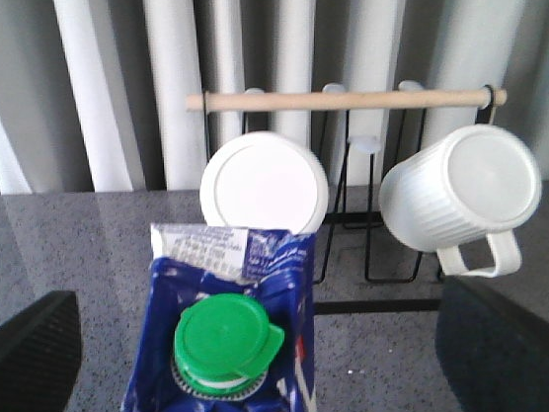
- Where along the depth axis is pixel (x=539, y=135), counting from the camera? Give it in inches.
- The image puts pixel (x=539, y=135) at a depth of 23.1 inches.
- Could you tell me how far apart pixel (x=84, y=301) and pixel (x=497, y=355) really are? Give it in inches.
- The 3D distance between pixel (x=84, y=301) and pixel (x=497, y=355) comes to 15.8 inches.
- I'd like the distance from the camera to pixel (x=497, y=355). Give it in inches.
- Pixel (x=497, y=355) appears at a camera distance of 3.2 inches.
- Between pixel (x=200, y=276) and pixel (x=316, y=55), which is further from where the shot was taken?
- As for pixel (x=316, y=55) and pixel (x=200, y=276), the farther away is pixel (x=316, y=55).
- Find the real distance, not the image one, between pixel (x=200, y=276) and pixel (x=491, y=94). Give it in inches.
- Straight-line distance, pixel (x=200, y=276) to pixel (x=491, y=94): 11.7 inches.
- In three-dimensional space, how far apart are pixel (x=539, y=135) and pixel (x=316, y=55)? Give it in inches.
- Going straight from pixel (x=539, y=135) to pixel (x=316, y=55) covers 11.7 inches.
- Say whether pixel (x=84, y=301) sits closer to the lens than pixel (x=34, y=107) does. Yes or no?
- yes
